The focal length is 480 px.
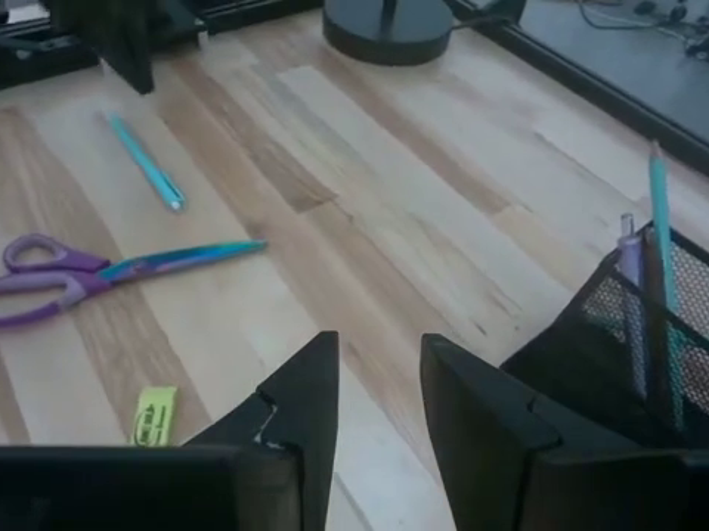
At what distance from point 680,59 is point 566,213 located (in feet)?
9.071

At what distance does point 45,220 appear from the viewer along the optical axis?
35.4cm

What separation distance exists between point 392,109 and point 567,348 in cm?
29.7

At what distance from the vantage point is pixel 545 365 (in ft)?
1.005

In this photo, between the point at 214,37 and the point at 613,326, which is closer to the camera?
the point at 613,326

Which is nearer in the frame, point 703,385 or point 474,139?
point 703,385

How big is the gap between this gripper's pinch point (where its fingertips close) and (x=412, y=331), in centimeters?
22.5

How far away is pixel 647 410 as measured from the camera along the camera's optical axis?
271 mm

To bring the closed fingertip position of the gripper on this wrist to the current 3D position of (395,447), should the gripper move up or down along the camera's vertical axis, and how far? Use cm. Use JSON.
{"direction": "down", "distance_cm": 8.8}

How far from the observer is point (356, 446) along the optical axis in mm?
280

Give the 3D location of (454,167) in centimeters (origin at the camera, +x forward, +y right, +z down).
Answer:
(44.0, 9.0, -8.9)

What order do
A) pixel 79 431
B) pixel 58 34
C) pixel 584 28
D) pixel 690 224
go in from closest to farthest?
pixel 79 431
pixel 690 224
pixel 58 34
pixel 584 28

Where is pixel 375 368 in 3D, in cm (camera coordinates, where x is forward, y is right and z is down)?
(31.1, 1.3, 6.7)

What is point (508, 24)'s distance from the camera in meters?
0.585

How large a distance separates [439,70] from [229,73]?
0.231 meters

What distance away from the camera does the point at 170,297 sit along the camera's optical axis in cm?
32.6

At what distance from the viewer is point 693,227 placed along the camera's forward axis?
0.426m

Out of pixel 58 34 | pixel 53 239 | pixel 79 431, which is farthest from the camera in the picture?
pixel 58 34

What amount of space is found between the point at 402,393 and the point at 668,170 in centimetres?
36.2

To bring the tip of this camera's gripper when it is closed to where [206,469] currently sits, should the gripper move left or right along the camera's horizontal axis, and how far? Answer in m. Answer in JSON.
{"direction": "left", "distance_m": 0.017}

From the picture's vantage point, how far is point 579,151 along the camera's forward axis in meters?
0.474

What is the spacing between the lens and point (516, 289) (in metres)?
0.363

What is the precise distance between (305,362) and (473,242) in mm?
319

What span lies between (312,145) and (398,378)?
9.23 inches

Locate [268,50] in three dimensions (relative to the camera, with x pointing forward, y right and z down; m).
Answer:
(0.532, -0.097, -0.240)

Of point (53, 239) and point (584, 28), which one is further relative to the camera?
point (584, 28)

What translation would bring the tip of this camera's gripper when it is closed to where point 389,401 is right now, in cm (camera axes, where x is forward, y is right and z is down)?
(18.9, 1.5, 6.6)
